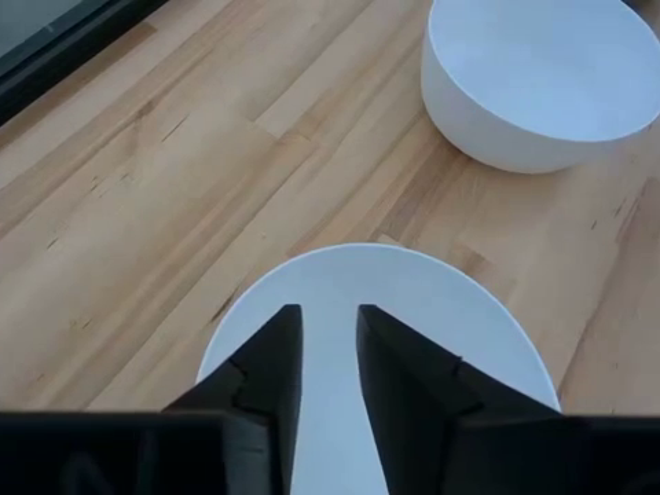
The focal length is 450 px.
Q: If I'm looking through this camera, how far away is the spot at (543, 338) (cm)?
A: I'd say 27.8 centimetres.
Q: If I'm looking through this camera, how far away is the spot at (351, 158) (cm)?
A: 31.3 centimetres.
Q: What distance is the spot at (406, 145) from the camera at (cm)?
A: Estimated at 32.5 centimetres.
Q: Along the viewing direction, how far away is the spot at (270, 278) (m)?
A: It's about 0.202 metres away.
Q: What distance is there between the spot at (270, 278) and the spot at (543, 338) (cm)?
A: About 17.8 centimetres, straight-line.
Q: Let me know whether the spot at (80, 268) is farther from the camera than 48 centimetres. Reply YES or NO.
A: NO
